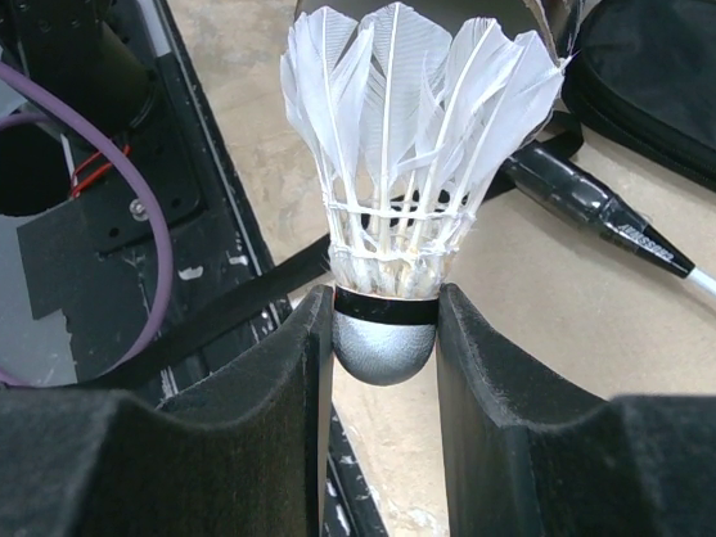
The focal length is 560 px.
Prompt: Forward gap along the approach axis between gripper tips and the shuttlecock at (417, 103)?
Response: That'd be 12 mm.

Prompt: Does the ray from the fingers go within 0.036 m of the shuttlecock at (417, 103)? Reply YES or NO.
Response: NO

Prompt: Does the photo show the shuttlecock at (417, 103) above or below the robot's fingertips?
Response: The shuttlecock at (417, 103) appears above the robot's fingertips in the photo.

